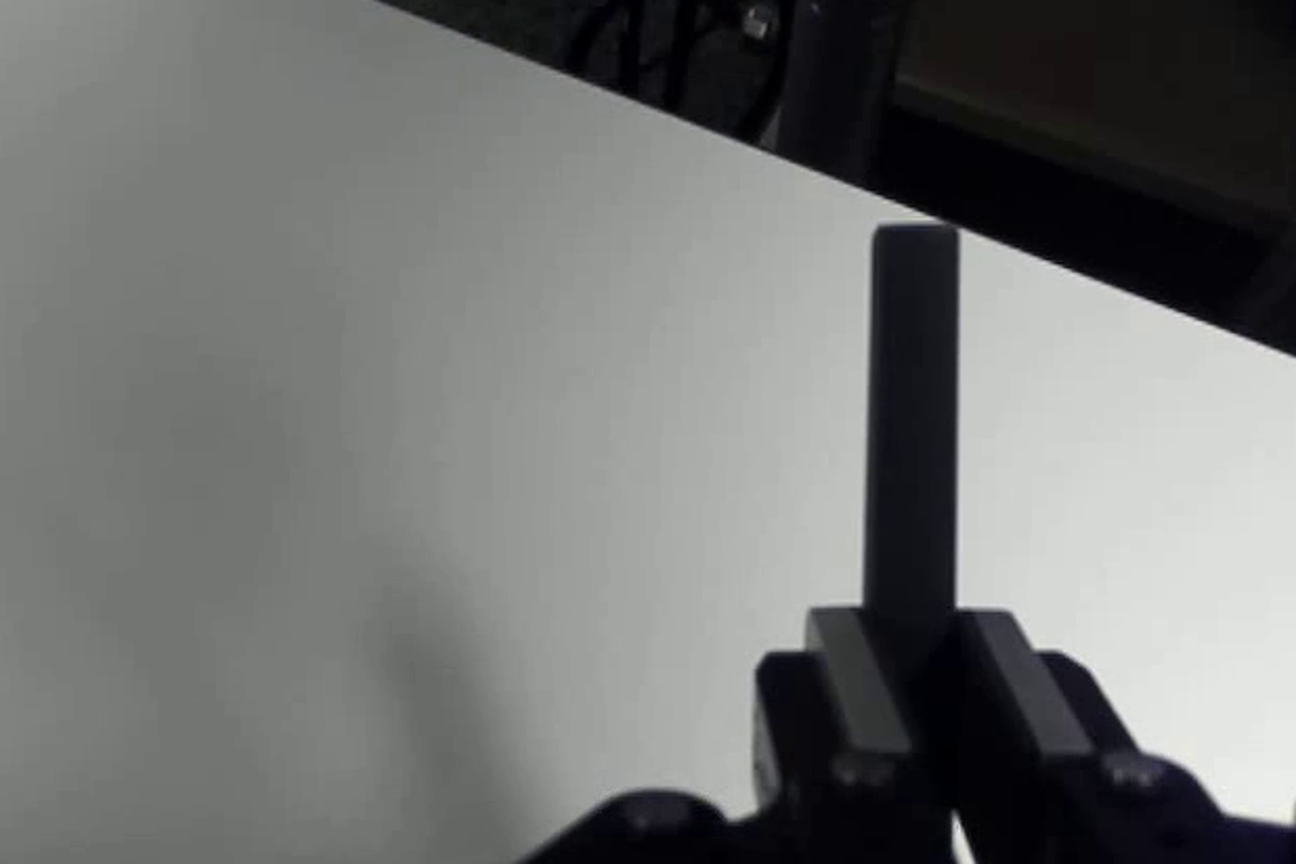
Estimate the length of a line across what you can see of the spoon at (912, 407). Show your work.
True size ≈ 5.3 cm
Endpoints: (907, 678), (917, 223)
Apparent size = √((917 - 907)² + (678 - 223)²) = 455 px
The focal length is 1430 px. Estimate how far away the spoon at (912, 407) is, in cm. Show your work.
Distance = focal length × true size / apparent size = 1430 × 5.3 / 455 = 16.7 cm
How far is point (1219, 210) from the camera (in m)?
0.705
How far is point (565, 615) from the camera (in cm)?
29.5
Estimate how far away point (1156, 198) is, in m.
0.730
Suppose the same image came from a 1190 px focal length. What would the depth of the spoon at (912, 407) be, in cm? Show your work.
Distance = focal length × true size / apparent size = 1190 × 5.3 / 455 = 13.9 cm
